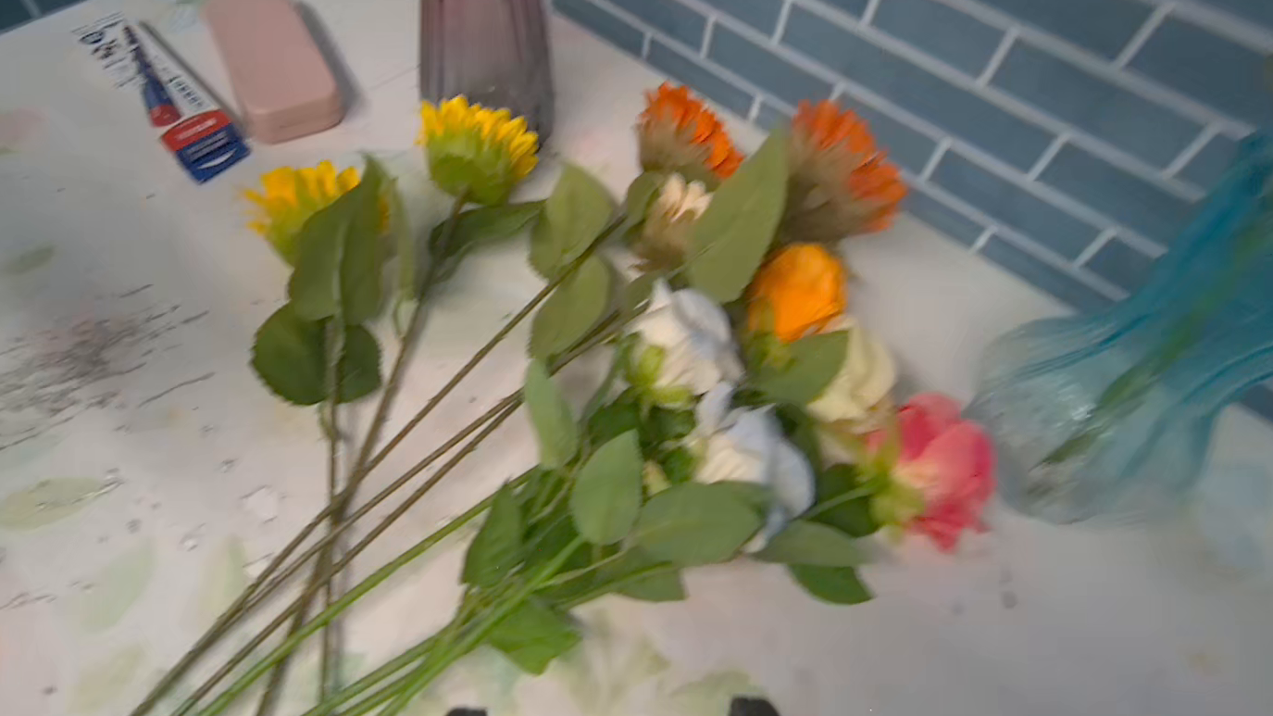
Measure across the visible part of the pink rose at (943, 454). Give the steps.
True span ≈ 8.4 cm
Endpoints: (943, 395), (943, 550)
Span in the image = 550 − 395 = 155 px
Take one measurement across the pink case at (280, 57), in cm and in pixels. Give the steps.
True span ≈ 7.0 cm
Endpoints: (228, 76), (317, 45)
Span in the image = √((317 − 228)² + (76 − 45)²) = 94 px
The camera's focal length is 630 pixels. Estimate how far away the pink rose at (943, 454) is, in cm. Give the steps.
Depth = focal length × true span / span in the image = 630 × 8.4 / 155 = 34.1 cm
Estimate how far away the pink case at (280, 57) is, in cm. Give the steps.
Depth = focal length × true span / span in the image = 630 × 7.0 / 94 = 46.9 cm
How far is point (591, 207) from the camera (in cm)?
42.5
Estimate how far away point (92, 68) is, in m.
0.50
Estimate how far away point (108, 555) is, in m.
0.32
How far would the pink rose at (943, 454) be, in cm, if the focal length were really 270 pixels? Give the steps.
Depth = focal length × true span / span in the image = 270 × 8.4 / 155 = 14.6 cm
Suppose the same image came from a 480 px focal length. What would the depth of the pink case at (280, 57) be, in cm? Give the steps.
Depth = focal length × true span / span in the image = 480 × 7.0 / 94 = 35.7 cm
